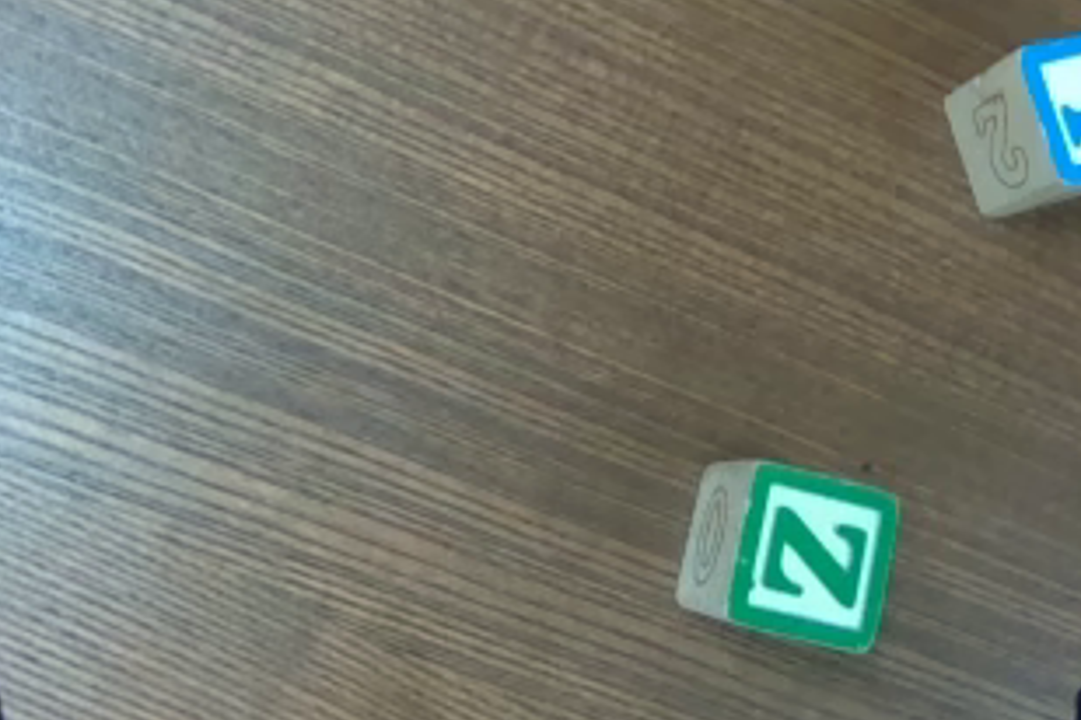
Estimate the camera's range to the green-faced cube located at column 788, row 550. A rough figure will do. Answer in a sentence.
The range from the camera to the green-faced cube located at column 788, row 550 is 21 centimeters.
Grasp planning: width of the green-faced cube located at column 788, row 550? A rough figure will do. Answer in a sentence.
The green-faced cube located at column 788, row 550 is approximately 4 centimeters in width.
